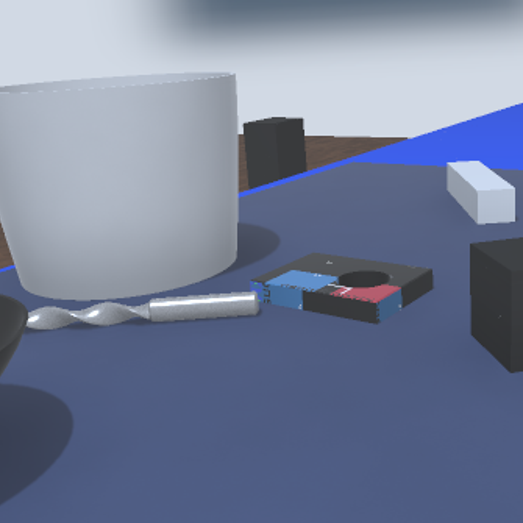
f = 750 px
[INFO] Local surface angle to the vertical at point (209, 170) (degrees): 5
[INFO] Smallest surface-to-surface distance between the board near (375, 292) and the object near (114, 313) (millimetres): 8
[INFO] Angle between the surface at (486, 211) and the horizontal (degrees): 90
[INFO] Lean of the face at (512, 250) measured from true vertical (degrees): 90
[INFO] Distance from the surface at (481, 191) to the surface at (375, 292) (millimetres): 148
